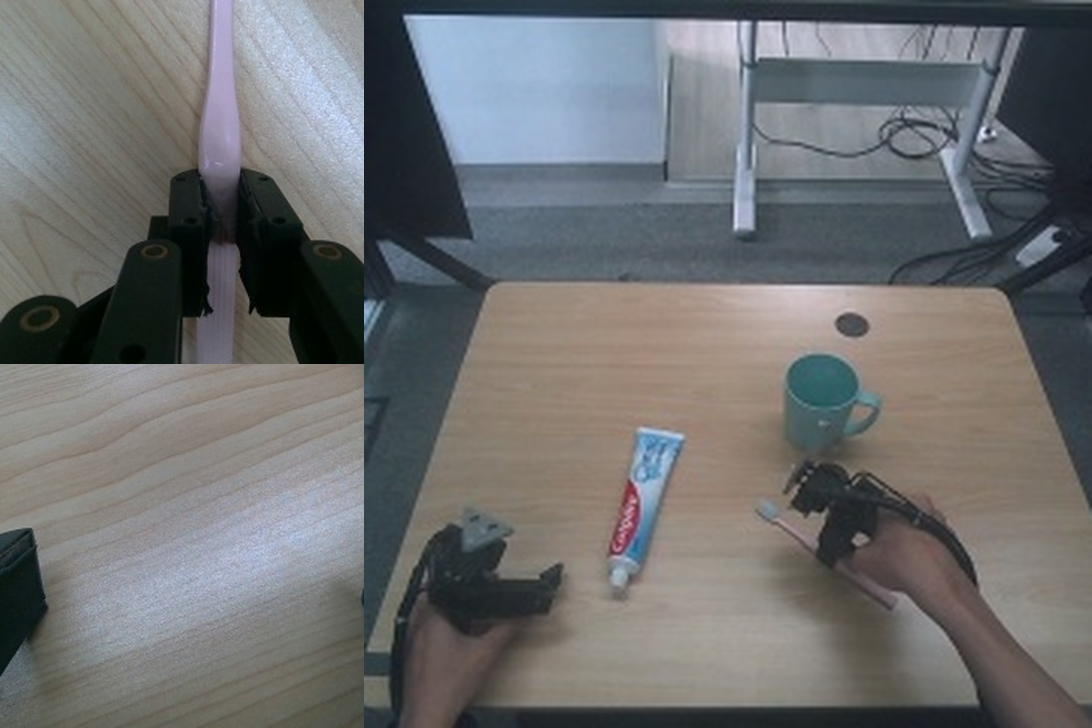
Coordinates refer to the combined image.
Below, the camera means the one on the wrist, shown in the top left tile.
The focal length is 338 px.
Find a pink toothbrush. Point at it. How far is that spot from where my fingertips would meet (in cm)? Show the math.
Where the fingertips would meet: pixel (216, 197), depth ≈ 11.2 cm
Pink toothbrush: pixel (219, 123), depth ≈ 8.6 cm
Ahead = object depth - fingertip depth = 8.6 - 11.2 = -2.6 cm
Right of the fingertips ≈ -0.1 cm
Down from the fingertips ≈ -2.0 cm
Straight-line distance = sqrt(ahead^2 + right^2 + down^2) = sqrt((-2.6)^2 + (-0.1)^2 + (-2.0)^2) = 3.3 cm
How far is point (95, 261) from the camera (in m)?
0.118
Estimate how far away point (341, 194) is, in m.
0.108
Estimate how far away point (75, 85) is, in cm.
10.5
